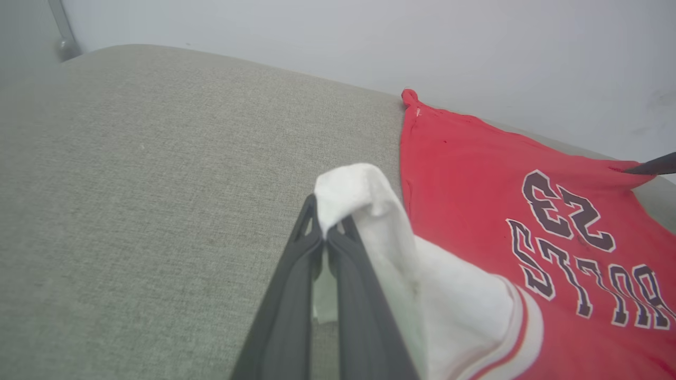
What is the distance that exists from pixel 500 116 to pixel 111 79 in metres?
0.734

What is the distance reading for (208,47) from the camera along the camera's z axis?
55.9 cm

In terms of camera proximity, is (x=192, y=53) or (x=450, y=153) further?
(x=192, y=53)

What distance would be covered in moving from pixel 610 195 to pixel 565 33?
391 mm

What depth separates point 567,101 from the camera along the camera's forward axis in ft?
1.906

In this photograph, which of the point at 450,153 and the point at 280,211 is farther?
the point at 450,153

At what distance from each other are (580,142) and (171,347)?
90.6 cm

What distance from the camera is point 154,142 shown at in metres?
0.207

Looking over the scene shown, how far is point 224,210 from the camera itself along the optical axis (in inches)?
6.90

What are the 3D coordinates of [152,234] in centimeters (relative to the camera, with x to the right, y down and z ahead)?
(-11.1, 3.3, 15.4)

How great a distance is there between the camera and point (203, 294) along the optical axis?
13.9 cm

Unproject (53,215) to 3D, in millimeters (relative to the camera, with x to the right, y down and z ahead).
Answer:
(-173, 21, 148)

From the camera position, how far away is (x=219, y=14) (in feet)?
1.695

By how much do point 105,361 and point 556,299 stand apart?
0.274 m

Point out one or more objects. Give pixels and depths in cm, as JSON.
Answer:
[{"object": "plain pale wall", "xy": [370, 42], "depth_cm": 53.3}]

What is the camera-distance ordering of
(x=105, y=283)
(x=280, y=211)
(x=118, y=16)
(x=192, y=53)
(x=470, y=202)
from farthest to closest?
(x=118, y=16) → (x=192, y=53) → (x=470, y=202) → (x=280, y=211) → (x=105, y=283)

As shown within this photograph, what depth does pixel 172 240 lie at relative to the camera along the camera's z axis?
0.154 meters

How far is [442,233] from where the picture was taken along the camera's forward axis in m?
0.202
